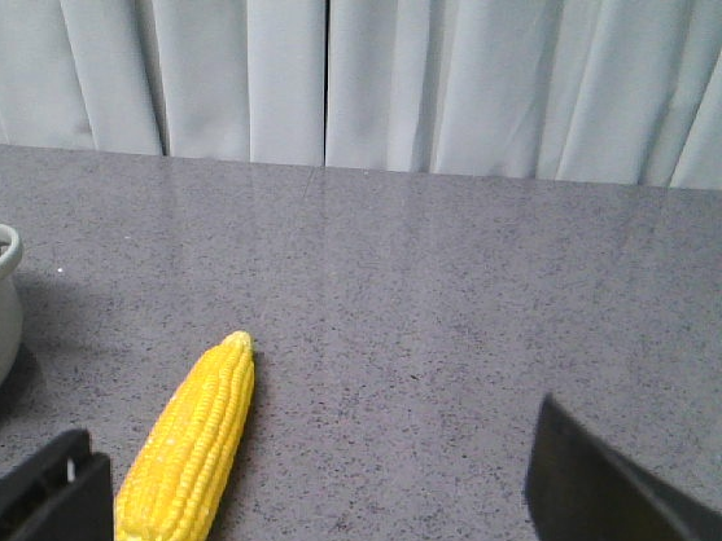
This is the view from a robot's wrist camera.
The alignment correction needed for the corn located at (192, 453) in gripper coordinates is 6cm left and 13cm down.
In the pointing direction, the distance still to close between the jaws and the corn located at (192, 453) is 19cm.
